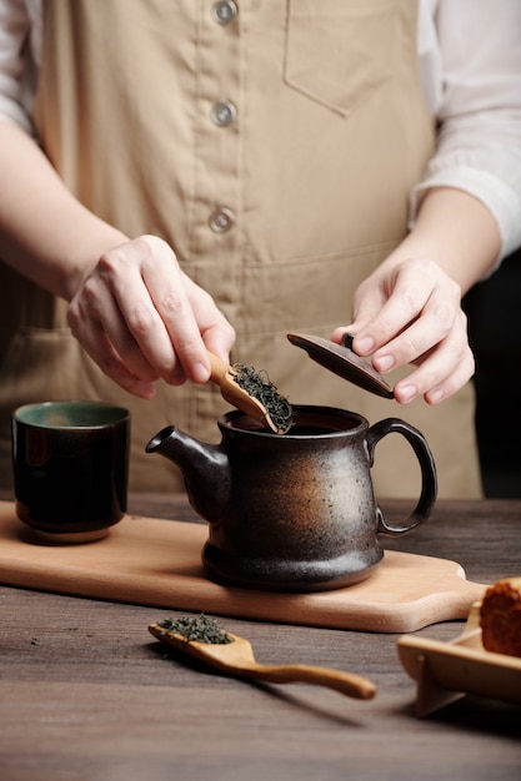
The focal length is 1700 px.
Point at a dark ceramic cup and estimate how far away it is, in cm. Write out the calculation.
Location: (70, 468)
Edges: (70, 401), (70, 542)
Size in the image = 542 - 401 = 141 px
Actual size ≈ 8.9 cm
Depth = focal length * actual size / size in the image = 1700 * 8.9 / 141 = 107.3 cm
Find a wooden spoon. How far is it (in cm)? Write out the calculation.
Location: (271, 674)
Edges: (149, 629), (374, 691)
Size in the image = sqrt((374 - 149)^2 + (691 - 629)^2) = 233 px
Actual size ≈ 12.3 cm
Depth = focal length * actual size / size in the image = 1700 * 12.3 / 233 = 89.7 cm
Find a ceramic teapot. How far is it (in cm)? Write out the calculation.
Location: (294, 498)
Edges: (189, 495), (434, 500)
Size in the image = sqrt((434 - 189)^2 + (500 - 495)^2) = 245 px
Actual size ≈ 14.2 cm
Depth = focal length * actual size / size in the image = 1700 * 14.2 / 245 = 98.5 cm
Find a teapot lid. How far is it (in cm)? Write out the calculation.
Location: (342, 362)
Edges: (289, 333), (394, 394)
Size in the image = sqrt((394 - 289)^2 + (394 - 333)^2) = 121 px
Actual size ≈ 7.1 cm
Depth = focal length * actual size / size in the image = 1700 * 7.1 / 121 = 99.8 cm
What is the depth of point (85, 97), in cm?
125.9
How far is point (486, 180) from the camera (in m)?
1.268
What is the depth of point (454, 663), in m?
0.849
